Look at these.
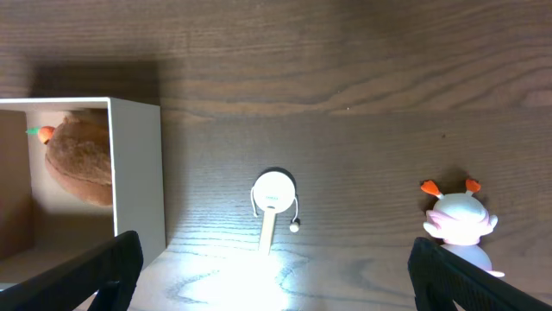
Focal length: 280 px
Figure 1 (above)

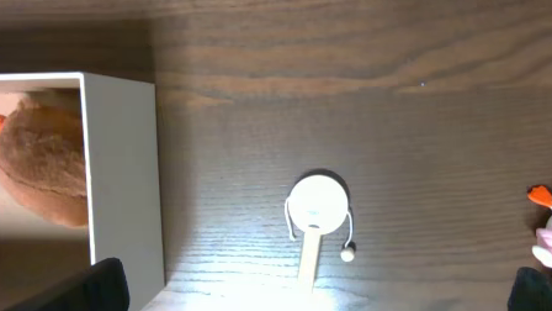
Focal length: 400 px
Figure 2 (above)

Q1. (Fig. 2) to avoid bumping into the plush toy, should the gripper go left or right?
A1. Right

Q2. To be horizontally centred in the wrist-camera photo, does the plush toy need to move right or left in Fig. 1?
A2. Left

